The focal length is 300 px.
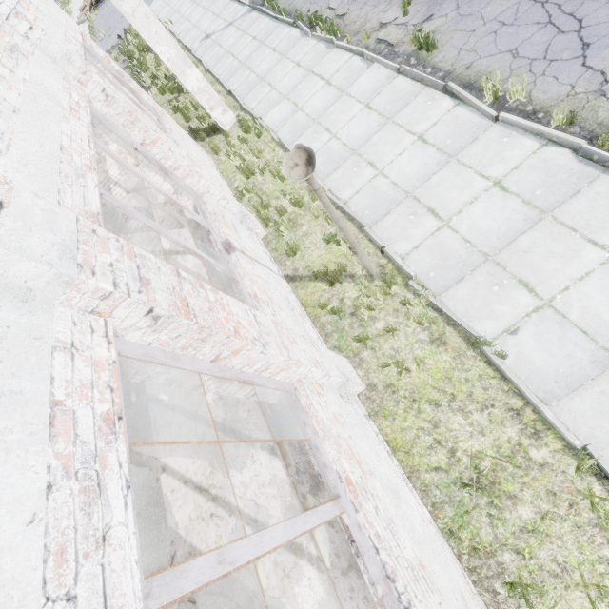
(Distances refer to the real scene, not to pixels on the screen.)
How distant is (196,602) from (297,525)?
331 centimetres

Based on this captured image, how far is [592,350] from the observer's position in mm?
3777

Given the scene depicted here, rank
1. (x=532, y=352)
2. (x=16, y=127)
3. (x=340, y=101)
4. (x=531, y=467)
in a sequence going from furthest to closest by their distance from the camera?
(x=340, y=101) > (x=532, y=352) > (x=531, y=467) > (x=16, y=127)

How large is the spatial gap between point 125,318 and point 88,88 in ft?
14.8

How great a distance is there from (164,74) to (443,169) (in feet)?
53.1

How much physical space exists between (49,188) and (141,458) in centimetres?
487

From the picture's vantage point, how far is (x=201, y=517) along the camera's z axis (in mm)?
4359

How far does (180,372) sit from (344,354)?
346 centimetres

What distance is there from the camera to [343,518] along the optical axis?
2826mm

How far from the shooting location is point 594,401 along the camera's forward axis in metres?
3.65

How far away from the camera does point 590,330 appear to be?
3895mm

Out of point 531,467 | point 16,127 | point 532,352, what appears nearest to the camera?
point 16,127

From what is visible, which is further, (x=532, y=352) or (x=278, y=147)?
(x=278, y=147)

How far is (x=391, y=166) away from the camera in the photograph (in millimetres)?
6383

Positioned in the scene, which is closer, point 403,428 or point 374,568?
point 374,568

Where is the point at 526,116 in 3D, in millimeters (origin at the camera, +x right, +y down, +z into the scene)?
(3874, -3276, 5309)

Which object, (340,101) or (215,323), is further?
(340,101)

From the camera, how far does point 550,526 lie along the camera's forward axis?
3.47m

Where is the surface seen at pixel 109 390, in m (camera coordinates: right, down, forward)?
(-0.95, 0.42, 1.49)

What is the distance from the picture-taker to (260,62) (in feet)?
36.0

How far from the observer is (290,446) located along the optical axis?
13.3ft

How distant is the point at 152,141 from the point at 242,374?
180 inches

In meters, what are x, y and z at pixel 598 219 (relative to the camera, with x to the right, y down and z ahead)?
(4.12, -1.19, 4.27)
